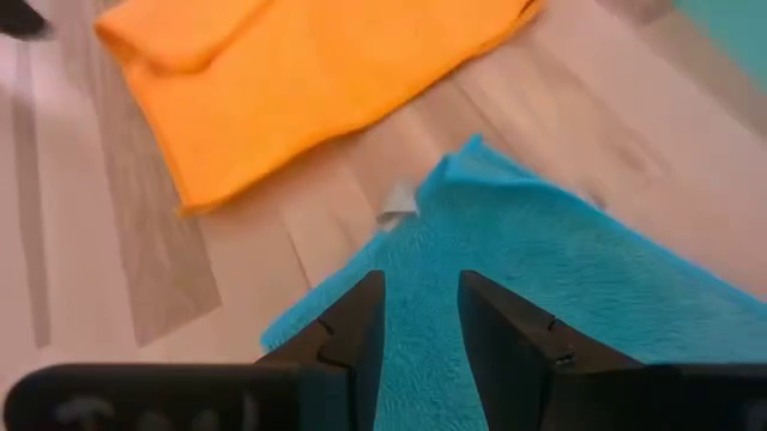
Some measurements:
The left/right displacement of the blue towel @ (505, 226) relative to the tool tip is 4.5 centimetres right.
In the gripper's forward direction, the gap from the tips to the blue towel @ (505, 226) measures 7.1 centimetres.
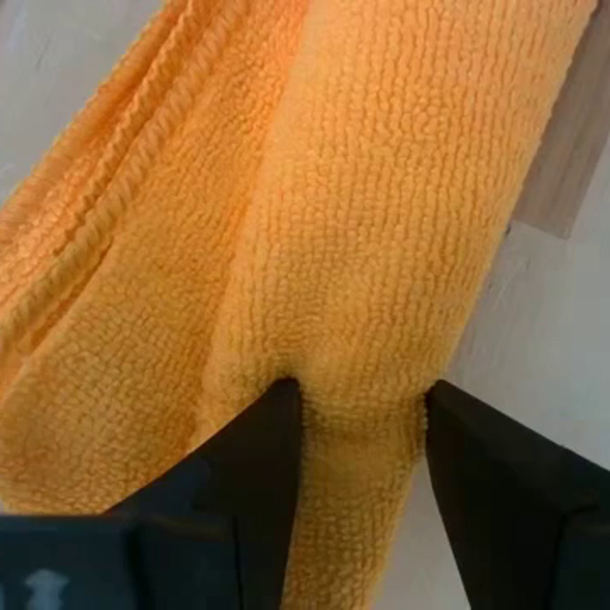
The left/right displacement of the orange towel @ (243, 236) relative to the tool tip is 2.2 centimetres left.
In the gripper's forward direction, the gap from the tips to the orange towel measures 0.8 centimetres.
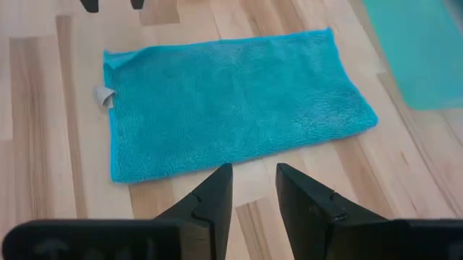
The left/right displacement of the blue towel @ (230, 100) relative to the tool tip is 1.3 centimetres left.
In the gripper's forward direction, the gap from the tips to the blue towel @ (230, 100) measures 15.6 centimetres.
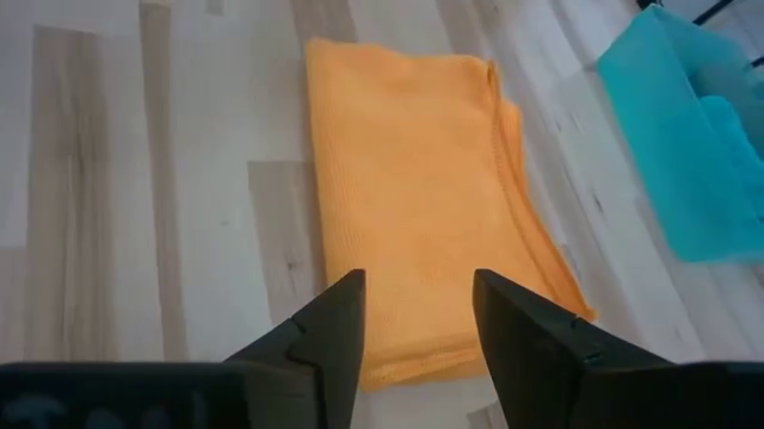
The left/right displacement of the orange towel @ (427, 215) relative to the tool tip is 1.6 centimetres right.
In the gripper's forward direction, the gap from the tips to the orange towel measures 12.5 centimetres.
